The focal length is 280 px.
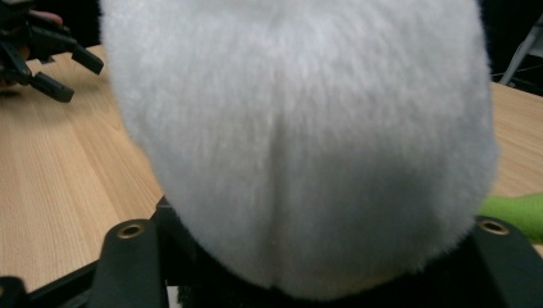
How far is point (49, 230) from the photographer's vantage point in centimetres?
23.0

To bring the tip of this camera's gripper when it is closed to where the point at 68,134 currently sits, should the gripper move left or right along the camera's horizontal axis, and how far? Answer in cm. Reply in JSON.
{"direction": "left", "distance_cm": 25.2}

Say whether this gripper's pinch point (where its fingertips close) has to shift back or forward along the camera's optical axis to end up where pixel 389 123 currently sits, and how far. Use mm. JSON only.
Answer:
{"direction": "back", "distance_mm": 68}

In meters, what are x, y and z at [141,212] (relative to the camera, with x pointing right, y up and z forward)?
(-0.114, -0.051, 0.244)

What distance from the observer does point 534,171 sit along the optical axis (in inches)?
10.93

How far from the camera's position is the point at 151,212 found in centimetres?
24.4

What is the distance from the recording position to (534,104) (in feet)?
1.221

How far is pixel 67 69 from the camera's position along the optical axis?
0.466m

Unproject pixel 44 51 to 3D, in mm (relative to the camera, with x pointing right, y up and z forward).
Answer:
(-311, 139, 379)

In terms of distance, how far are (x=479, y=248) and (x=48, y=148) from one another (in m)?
0.390

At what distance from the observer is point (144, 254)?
0.208 feet

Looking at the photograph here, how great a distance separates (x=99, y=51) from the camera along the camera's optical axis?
52.5 cm

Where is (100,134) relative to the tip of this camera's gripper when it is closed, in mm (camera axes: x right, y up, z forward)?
(-213, 30, 219)

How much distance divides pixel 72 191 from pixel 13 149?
0.391 ft

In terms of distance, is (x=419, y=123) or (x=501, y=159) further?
(x=501, y=159)

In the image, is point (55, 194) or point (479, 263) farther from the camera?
point (55, 194)

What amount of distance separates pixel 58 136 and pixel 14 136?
0.171 feet

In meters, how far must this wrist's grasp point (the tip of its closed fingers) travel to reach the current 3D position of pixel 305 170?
0.066

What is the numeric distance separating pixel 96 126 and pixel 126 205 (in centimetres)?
15.0

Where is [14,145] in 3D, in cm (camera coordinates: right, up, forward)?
(-29.3, 0.9, 31.6)

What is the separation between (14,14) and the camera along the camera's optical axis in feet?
1.070

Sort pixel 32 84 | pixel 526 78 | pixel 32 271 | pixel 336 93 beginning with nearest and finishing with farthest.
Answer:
pixel 336 93 < pixel 32 271 < pixel 32 84 < pixel 526 78

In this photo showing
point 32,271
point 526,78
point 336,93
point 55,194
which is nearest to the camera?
point 336,93

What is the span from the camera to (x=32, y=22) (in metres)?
0.355

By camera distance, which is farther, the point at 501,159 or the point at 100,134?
the point at 100,134

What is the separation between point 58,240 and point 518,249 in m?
0.283

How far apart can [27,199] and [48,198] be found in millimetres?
18
